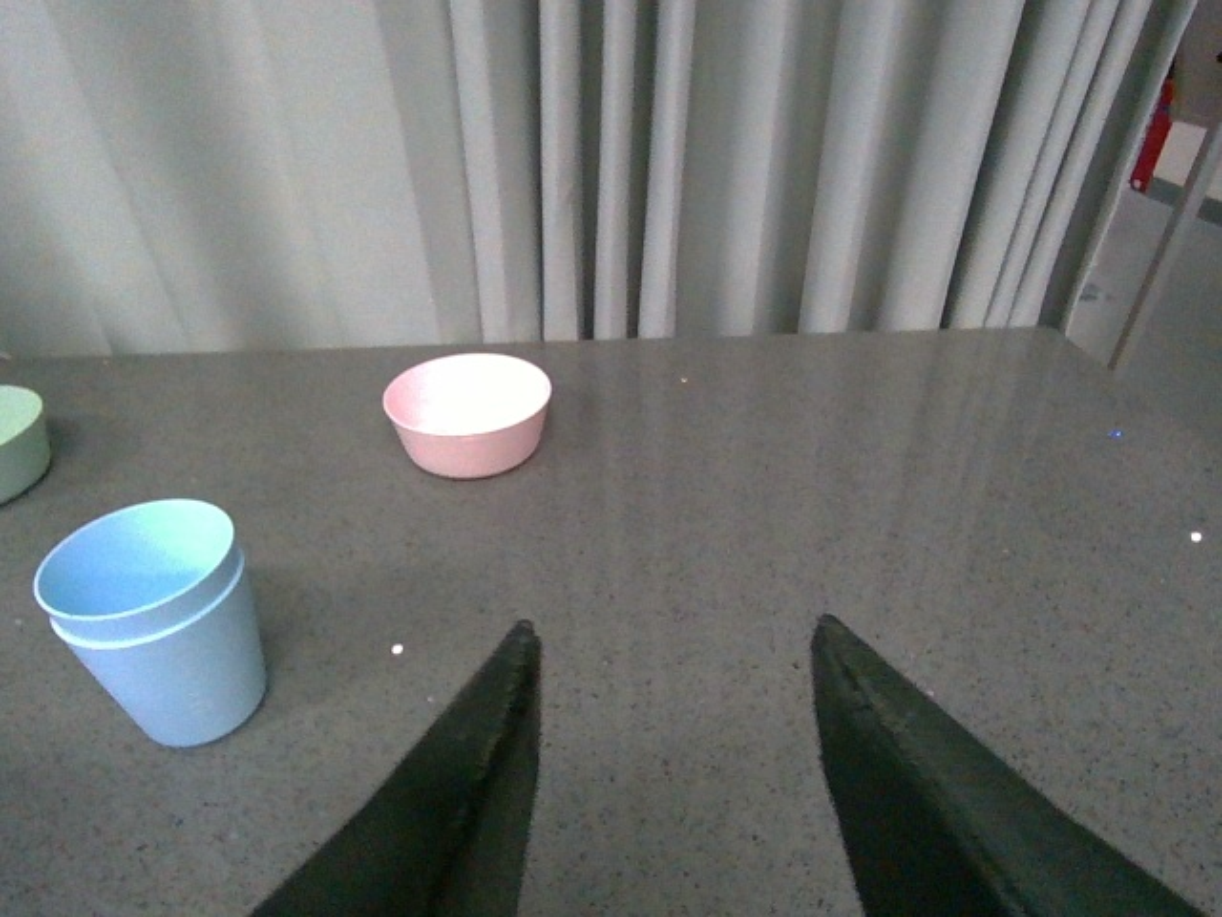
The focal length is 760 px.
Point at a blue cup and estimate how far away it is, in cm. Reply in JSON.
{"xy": [188, 650], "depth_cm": 31.6}
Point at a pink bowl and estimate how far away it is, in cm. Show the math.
Pixel: (468, 411)
Edges: (388, 416), (543, 416)
Apparent size = 543 - 388 = 155 px
True size ≈ 11.2 cm
Distance from the camera = focal length * true size / apparent size = 760 * 11.2 / 155 = 54.9 cm
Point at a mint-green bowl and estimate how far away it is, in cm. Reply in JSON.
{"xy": [23, 425], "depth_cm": 52.5}
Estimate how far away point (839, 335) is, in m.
0.740
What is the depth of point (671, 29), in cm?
56.8
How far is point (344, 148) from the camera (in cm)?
61.9
